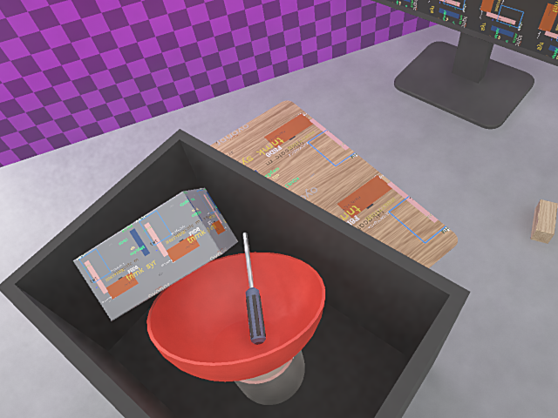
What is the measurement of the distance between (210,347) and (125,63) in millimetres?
681

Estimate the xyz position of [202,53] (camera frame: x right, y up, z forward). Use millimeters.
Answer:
(-162, 332, 978)

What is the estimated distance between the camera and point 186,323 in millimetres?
493

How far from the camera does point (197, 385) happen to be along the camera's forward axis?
602mm

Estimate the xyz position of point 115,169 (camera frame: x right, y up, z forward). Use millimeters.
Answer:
(-300, 73, 849)

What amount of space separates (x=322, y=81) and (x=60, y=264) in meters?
0.61

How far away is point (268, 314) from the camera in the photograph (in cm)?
51.1

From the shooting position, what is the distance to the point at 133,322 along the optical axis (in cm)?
66.1

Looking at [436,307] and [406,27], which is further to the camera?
[406,27]

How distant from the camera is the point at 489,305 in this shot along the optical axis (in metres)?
0.61

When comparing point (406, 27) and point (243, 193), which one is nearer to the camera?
point (243, 193)

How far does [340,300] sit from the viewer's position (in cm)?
59.9

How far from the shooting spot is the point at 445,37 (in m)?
0.95

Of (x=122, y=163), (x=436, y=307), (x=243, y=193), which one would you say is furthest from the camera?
(x=122, y=163)

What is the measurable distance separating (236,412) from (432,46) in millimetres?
775

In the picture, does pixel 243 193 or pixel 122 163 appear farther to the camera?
pixel 122 163

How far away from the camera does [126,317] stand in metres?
0.64

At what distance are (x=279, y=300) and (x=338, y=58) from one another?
2.025ft

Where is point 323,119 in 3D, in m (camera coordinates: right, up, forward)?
(0.083, 0.168, 0.855)

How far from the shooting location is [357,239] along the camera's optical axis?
1.464 feet

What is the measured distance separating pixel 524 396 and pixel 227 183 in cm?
44.6

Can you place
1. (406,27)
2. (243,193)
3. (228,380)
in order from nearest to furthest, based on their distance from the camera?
(228,380), (243,193), (406,27)

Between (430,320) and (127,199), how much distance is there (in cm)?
36.2
